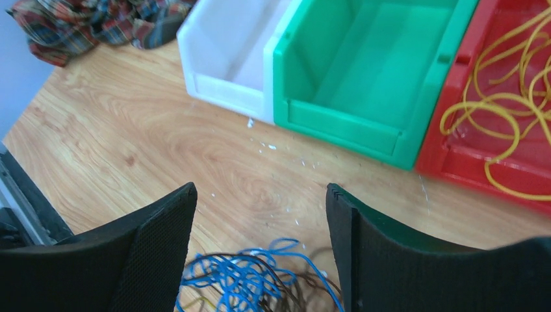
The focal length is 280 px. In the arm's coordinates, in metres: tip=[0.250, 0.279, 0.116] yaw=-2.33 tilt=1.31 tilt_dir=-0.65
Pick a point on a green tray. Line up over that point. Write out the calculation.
Green tray: pixel (364, 52)
Going straight down, the gripper lands at: (313, 224)
Offset right in the picture ≈ 0.064 m
Offset up in the picture ≈ 0.162 m
Picture right, in the arm's axes = (cos(yaw), sin(yaw)) = (cos(-2.33), sin(-2.33)) = (-0.688, -0.725)
Picture up, in the arm's axes = (-sin(yaw), cos(yaw)) = (0.725, -0.688)
Move = offset right × picture right + offset up × picture up = 0.064 × (-0.688, -0.725) + 0.162 × (0.725, -0.688) = (0.073, -0.158) m
Goal = tip + move = (0.250, 0.279) + (0.073, -0.158) = (0.323, 0.121) m
Length of the move = √(0.073² + (-0.158)²) = 0.174 m
Already lined up (within 0.02 m)? 0.174 ≥ 0.02, so no
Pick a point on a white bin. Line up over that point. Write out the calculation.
White bin: pixel (226, 32)
Going straight down, the gripper lands at: (313, 224)
Offset right in the picture ≈ -0.078 m
Offset up in the picture ≈ 0.213 m
Picture right, in the arm's axes = (cos(yaw), sin(yaw)) = (cos(-2.33), sin(-2.33)) = (-0.688, -0.725)
Picture up, in the arm's axes = (-sin(yaw), cos(yaw)) = (0.725, -0.688)
Move = offset right × picture right + offset up × picture up = -0.078 × (-0.688, -0.725) + 0.213 × (0.725, -0.688) = (0.208, -0.090) m
Goal = tip + move = (0.250, 0.279) + (0.208, -0.090) = (0.458, 0.189) m
Length of the move = √(0.208² + (-0.090)²) = 0.227 m
Already lined up (within 0.02 m)? 0.227 ≥ 0.02, so no
